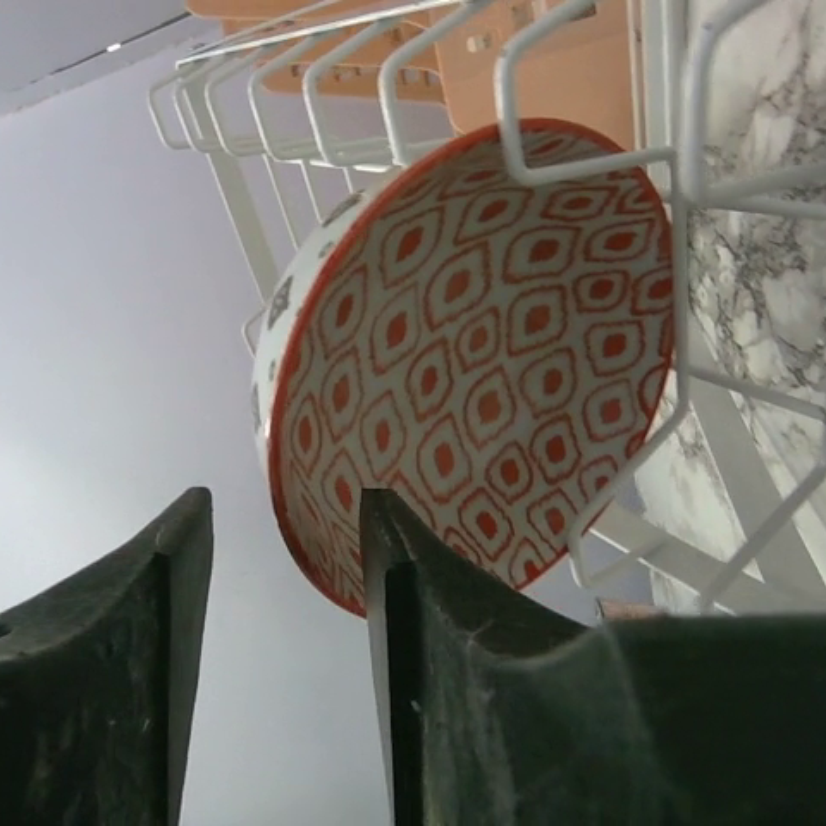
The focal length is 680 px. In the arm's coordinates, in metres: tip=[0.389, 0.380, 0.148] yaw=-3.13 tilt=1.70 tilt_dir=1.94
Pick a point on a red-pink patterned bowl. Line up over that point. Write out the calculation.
Red-pink patterned bowl: at (477, 357)
Spot straight below the gripper: (299, 498)
Gap right in the image ≈ 0.038 m
Gap up in the image ≈ -0.042 m (as if seen from straight overhead; perspective puts the point's pixel above the landing spot)
Image right, in the arm's axes = (cos(yaw), sin(yaw)) = (cos(-3.13), sin(-3.13)) = (-1.000, -0.012)
Image up, in the arm's axes = (-sin(yaw), cos(yaw)) = (0.012, -1.000)
Move = gap right × image right + gap up × image up = 0.038 × (-1.000, -0.012) + (-0.042) × (0.012, -1.000) = (-0.039, 0.042) m
Target = tip + move = (0.389, 0.380) + (-0.039, 0.042) = (0.350, 0.422) m
Length of the move = √((-0.039)² + 0.042²) = 0.057 m
Lined up to begin with (within 0.02 m)? 0.057 ≥ 0.02, so no
